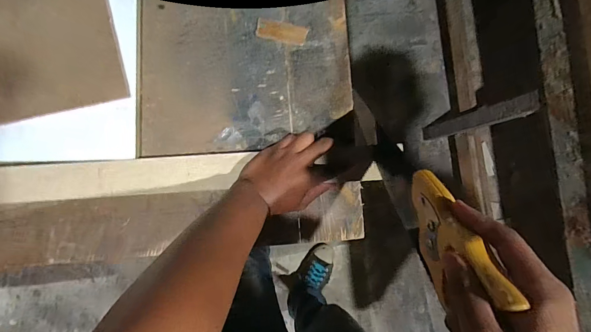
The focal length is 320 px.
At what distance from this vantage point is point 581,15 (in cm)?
58.4

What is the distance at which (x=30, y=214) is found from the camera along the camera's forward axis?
1.468ft

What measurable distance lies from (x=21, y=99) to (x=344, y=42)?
454 mm

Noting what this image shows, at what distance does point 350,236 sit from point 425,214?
7.09 inches

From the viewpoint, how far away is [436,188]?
0.937 ft

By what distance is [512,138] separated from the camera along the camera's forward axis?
118.6 cm

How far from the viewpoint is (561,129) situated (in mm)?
682

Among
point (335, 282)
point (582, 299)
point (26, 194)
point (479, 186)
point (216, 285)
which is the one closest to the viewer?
point (216, 285)

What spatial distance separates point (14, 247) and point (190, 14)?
1.378ft

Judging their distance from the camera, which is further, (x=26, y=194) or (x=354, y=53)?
(x=354, y=53)

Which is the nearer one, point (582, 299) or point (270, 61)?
point (270, 61)

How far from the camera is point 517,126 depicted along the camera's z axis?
1158 mm

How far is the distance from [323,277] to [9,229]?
960 millimetres

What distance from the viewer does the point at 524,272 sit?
0.215 meters

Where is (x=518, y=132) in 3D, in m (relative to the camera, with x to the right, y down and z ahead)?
(0.812, -0.124, 1.160)

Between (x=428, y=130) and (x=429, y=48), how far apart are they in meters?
0.328

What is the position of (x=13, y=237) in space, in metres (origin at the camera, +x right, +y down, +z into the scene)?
(-0.402, 0.101, 0.454)

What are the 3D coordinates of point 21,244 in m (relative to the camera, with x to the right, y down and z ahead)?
(-0.389, 0.112, 0.452)

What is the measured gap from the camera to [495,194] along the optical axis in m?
1.237

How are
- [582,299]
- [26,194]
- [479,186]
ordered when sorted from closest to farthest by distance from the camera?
1. [26,194]
2. [582,299]
3. [479,186]

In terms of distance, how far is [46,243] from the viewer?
17.67 inches

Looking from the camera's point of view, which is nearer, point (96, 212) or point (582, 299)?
point (96, 212)

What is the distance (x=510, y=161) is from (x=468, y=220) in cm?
118.4
